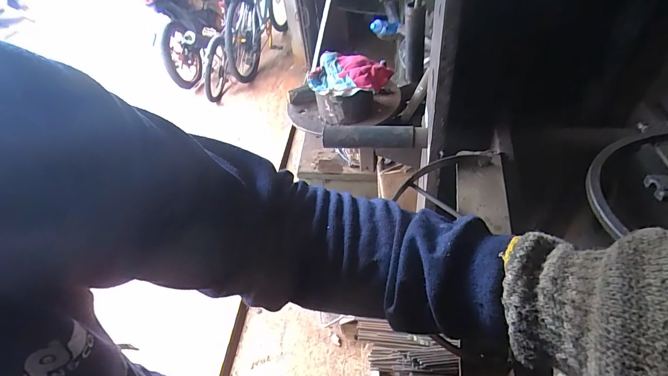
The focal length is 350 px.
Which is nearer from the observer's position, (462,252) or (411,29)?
(462,252)

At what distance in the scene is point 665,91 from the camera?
1.510 feet

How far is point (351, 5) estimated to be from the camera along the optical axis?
2.439m

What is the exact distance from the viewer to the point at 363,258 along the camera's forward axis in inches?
9.21

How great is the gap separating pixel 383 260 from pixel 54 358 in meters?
0.196

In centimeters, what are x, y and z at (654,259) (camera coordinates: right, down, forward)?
(13.2, 2.9, 14.4)

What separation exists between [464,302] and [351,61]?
1.853ft

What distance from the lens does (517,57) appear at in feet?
1.578

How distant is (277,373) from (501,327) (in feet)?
3.840

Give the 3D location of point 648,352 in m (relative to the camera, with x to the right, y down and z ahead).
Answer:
(0.117, 0.061, 0.130)

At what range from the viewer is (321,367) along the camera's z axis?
1173 mm

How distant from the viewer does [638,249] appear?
0.150m

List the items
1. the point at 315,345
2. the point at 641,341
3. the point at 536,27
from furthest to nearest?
the point at 315,345
the point at 536,27
the point at 641,341

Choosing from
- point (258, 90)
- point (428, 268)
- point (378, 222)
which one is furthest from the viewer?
point (258, 90)

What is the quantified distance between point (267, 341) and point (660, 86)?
1.242 metres

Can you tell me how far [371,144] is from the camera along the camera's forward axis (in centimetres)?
52.4

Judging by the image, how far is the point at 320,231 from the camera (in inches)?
10.05

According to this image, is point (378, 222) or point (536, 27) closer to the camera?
point (378, 222)

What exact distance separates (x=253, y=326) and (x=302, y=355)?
21.9 cm

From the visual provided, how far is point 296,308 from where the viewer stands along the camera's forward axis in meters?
1.322

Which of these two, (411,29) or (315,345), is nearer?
(411,29)

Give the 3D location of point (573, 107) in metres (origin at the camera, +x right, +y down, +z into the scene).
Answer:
(0.363, -0.123, 0.530)

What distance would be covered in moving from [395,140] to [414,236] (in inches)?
12.69
